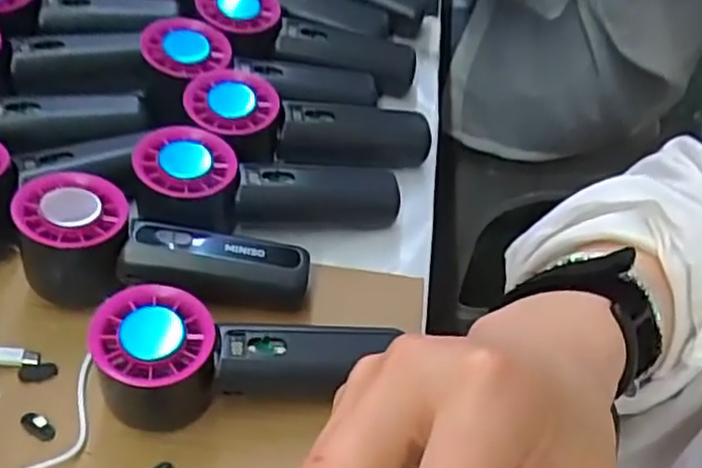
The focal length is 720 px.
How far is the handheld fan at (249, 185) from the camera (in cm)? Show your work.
Opposite edges: (132, 168), (399, 210)
Physical span ≈ 16.5 cm
Span in pixels = √((399 - 132)² + (210 - 168)²) = 270 px
Distance = focal length × physical span / span in pixels = 720 × 16.5 / 270 = 44.0 cm
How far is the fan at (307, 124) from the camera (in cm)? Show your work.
Opposite edges: (183, 99), (426, 159)
Physical span ≈ 16.3 cm
Span in pixels = √((426 - 183)² + (159 - 99)²) = 250 px
Distance = focal length × physical span / span in pixels = 720 × 16.3 / 250 = 46.9 cm
